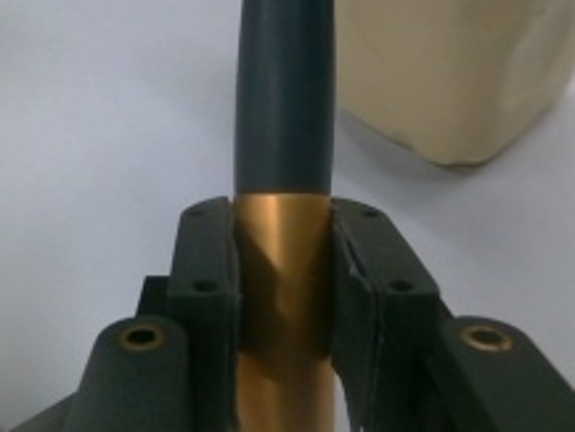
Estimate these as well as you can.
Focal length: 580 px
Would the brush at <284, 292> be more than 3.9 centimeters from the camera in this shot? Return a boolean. true
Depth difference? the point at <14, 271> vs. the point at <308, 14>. 15.0 centimeters
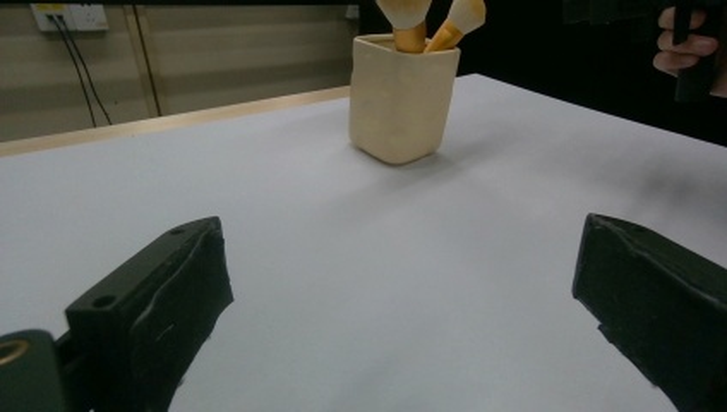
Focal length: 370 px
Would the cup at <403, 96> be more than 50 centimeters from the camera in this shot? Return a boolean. false
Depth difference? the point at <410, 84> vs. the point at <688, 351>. 25.9 centimeters
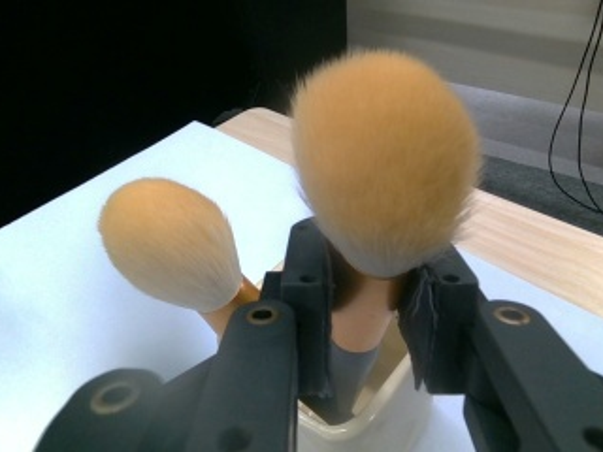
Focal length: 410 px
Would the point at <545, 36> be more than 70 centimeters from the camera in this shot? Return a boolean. true
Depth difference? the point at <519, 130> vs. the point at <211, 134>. 81.9 centimeters
